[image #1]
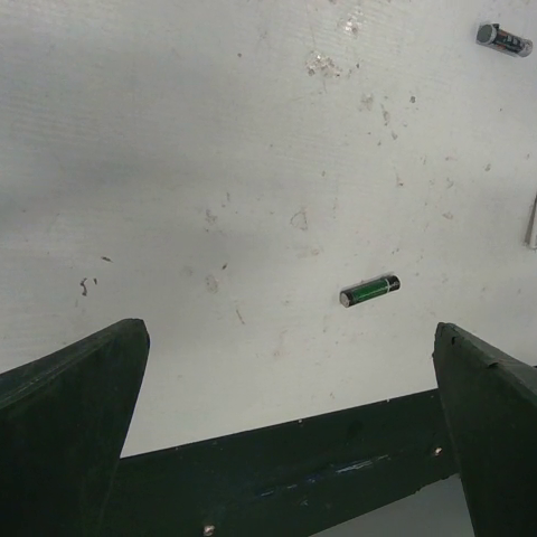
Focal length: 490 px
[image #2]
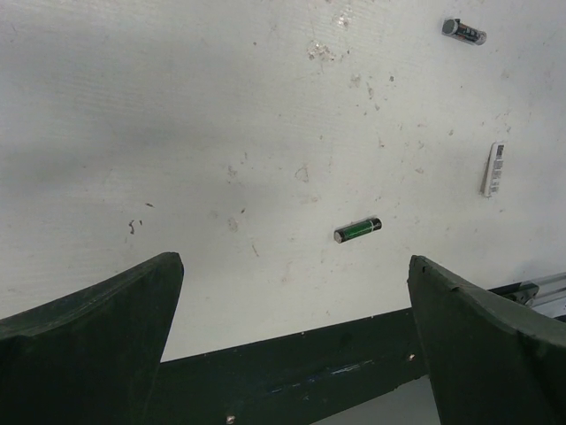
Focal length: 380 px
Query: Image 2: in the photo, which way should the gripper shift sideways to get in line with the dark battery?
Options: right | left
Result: right
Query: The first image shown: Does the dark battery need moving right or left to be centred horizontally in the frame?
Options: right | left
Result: left
